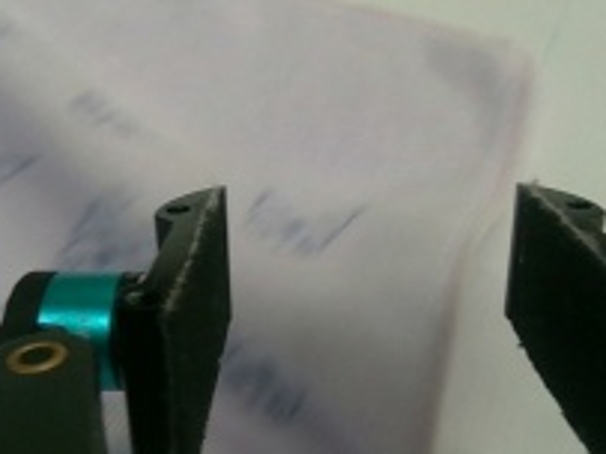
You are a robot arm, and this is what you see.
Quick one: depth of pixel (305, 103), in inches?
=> Around 7.6 inches
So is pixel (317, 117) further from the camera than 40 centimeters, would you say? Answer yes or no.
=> No
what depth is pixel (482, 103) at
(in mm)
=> Around 191 millimeters
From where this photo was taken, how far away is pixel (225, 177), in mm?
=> Around 180 millimeters
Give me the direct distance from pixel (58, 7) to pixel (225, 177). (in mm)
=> Around 97 millimeters
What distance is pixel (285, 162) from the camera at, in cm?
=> Around 18.2 centimeters
